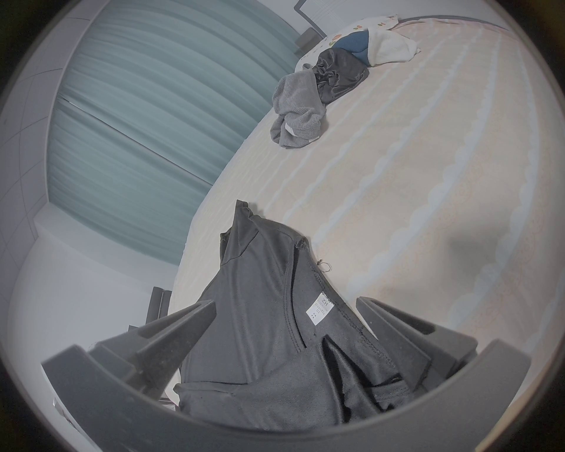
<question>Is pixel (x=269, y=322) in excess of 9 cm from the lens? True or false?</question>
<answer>True</answer>
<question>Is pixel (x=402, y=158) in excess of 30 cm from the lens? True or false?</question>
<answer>False</answer>
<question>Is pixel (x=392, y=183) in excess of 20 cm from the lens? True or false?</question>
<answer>False</answer>
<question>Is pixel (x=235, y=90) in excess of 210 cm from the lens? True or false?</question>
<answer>False</answer>
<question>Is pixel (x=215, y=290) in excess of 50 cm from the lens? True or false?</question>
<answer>False</answer>
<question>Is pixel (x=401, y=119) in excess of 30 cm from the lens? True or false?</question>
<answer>False</answer>
